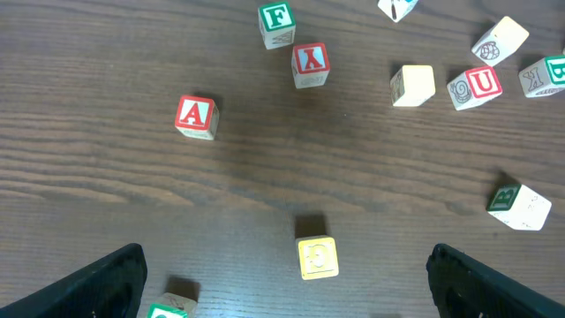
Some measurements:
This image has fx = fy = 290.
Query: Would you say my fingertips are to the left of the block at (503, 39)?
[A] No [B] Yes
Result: B
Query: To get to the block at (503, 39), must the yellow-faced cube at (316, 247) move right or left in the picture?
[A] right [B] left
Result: A
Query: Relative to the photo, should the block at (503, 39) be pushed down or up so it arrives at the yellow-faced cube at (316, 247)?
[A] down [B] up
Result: A
